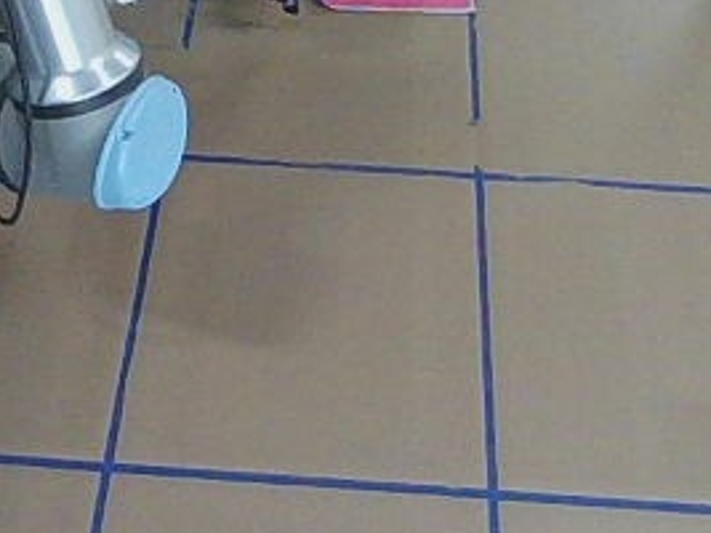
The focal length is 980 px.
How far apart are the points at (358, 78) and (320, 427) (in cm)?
49.4
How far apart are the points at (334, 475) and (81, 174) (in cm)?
42.1
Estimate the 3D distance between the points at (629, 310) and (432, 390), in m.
0.253
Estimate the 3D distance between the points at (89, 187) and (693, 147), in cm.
80.6
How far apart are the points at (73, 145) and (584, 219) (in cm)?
66.3
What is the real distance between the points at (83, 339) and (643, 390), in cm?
61.7
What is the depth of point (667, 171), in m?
1.241
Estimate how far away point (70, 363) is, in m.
1.087
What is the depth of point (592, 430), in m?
1.044
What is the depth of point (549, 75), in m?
1.330
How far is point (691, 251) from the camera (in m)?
1.173
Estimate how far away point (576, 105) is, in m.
1.303
